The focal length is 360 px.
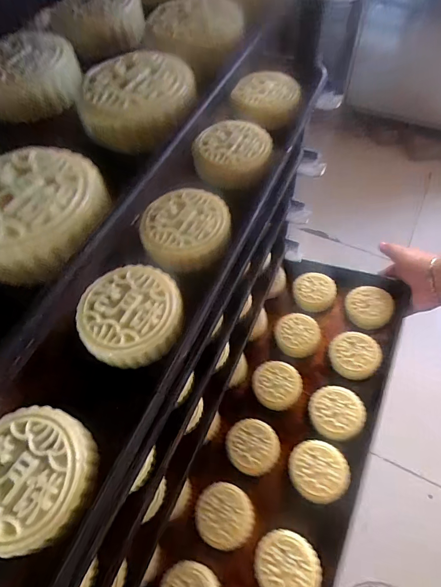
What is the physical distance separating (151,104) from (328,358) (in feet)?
1.531

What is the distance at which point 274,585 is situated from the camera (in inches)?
15.95

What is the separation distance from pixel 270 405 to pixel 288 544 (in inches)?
6.73

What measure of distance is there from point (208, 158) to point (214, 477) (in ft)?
1.415

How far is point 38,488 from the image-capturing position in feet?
0.606

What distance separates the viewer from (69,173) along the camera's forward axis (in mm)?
169

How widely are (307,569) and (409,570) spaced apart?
56.8 centimetres

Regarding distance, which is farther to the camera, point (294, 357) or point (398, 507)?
point (398, 507)

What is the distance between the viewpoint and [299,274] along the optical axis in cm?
65.3

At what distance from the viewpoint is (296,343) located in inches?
22.67

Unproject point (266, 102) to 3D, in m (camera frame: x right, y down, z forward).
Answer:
(0.046, -0.191, 0.358)

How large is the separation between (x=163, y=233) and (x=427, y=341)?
1.006m

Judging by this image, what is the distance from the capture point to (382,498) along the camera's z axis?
2.785 ft

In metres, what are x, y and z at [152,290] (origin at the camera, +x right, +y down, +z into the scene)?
(-0.047, -0.002, 0.246)

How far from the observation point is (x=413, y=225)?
1.546m

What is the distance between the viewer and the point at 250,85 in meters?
0.373

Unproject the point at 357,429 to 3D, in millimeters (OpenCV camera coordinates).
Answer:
(184, 184, 481)

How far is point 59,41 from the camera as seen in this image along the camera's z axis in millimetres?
247

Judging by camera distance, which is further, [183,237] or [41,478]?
[183,237]

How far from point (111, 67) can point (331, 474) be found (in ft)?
1.587

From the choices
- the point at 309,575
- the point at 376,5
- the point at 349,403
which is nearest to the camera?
the point at 309,575

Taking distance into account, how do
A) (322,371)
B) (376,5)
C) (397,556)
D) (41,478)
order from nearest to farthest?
(41,478)
(322,371)
(397,556)
(376,5)
